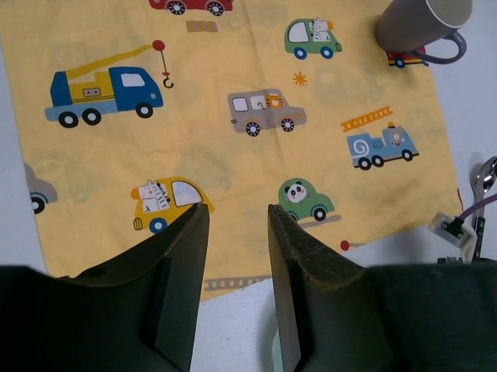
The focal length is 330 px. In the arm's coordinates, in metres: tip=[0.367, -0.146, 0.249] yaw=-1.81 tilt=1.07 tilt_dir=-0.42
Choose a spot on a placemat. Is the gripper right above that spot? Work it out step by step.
Placemat: pixel (231, 78)
Going straight down, the gripper lands at: (177, 218)
Error right in the image: about 0.059 m
Error up in the image: about 0.172 m
Image right, in the arm's axes = (cos(yaw), sin(yaw)) = (cos(-1.81), sin(-1.81)) = (-0.237, -0.972)
Image up, in the arm's axes = (-sin(yaw), cos(yaw)) = (0.972, -0.237)
Move = error right * image right + error up * image up = 0.059 * (-0.237, -0.972) + 0.172 * (0.972, -0.237) = (0.153, -0.098) m
New position = tip + move = (0.367, -0.146) + (0.153, -0.098) = (0.520, -0.244) m
Distance to move = sqrt(0.153^2 + (-0.098)^2) = 0.182 m
Lined up (within 0.02 m)? 0.182 >= 0.02, so no
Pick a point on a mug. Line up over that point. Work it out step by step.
Mug: pixel (420, 10)
Going straight down, the gripper lands at: (177, 218)
Error right in the image: about 0.275 m
Error up in the image: about 0.252 m
Image right, in the arm's axes = (cos(yaw), sin(yaw)) = (cos(-1.81), sin(-1.81)) = (-0.237, -0.972)
Image up, in the arm's axes = (-sin(yaw), cos(yaw)) = (0.972, -0.237)
Move = error right * image right + error up * image up = 0.275 * (-0.237, -0.972) + 0.252 * (0.972, -0.237) = (0.180, -0.327) m
New position = tip + move = (0.367, -0.146) + (0.180, -0.327) = (0.547, -0.473) m
Distance to move = sqrt(0.180^2 + (-0.327)^2) = 0.373 m
Lined up already (within 0.02 m)? 0.373 >= 0.02, so no
